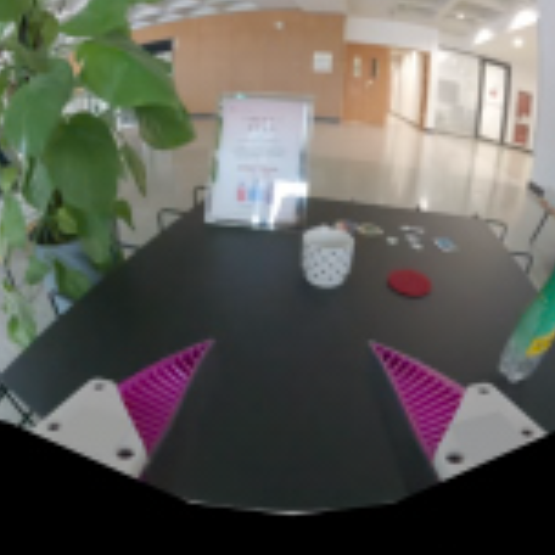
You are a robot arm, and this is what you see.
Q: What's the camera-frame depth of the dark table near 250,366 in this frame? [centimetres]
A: 40.5 centimetres or so.
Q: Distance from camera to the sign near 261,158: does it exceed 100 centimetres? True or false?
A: False.
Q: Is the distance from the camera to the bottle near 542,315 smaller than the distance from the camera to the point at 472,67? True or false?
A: True.
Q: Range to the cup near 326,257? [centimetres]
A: The cup near 326,257 sits about 52.7 centimetres away.
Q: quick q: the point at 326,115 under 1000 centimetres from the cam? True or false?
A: True.
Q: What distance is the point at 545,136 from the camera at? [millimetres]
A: 2250 millimetres, roughly.
